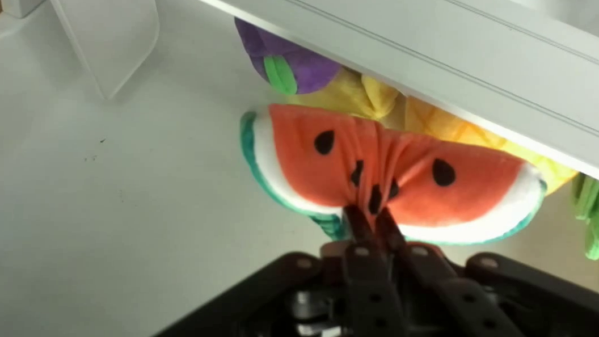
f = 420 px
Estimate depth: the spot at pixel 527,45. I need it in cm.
It's about 22 cm away.

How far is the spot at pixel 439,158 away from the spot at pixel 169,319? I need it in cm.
Around 22 cm.

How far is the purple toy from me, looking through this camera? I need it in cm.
Looks like 25 cm.

